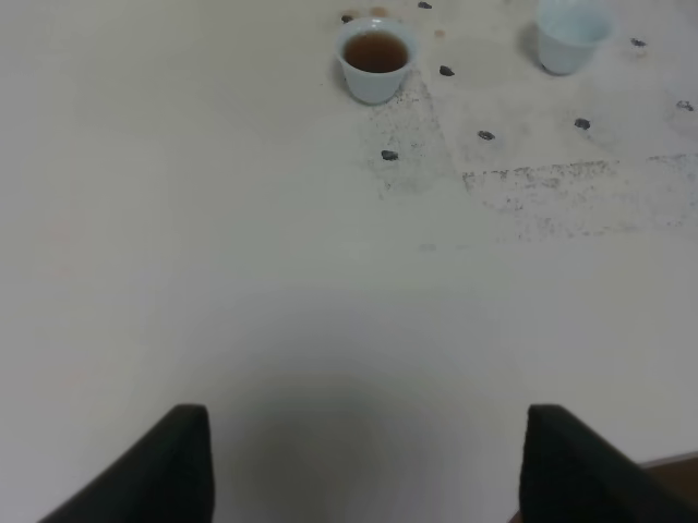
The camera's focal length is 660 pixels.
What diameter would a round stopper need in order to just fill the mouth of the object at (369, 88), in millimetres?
48 mm
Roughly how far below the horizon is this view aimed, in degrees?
57°
